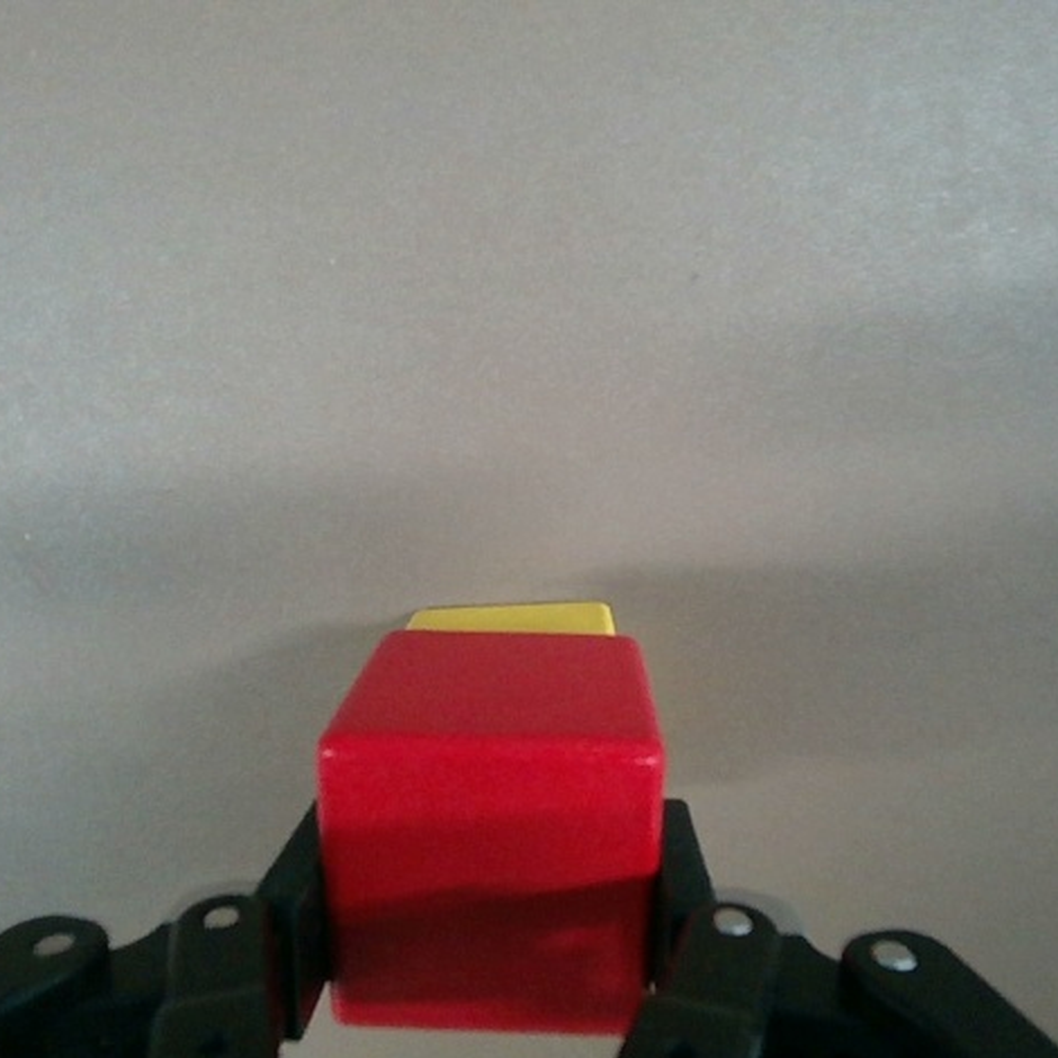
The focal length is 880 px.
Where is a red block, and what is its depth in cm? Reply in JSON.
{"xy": [489, 822], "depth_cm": 12.6}
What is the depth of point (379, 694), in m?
0.14
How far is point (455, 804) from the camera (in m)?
0.12
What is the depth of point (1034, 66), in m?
0.20
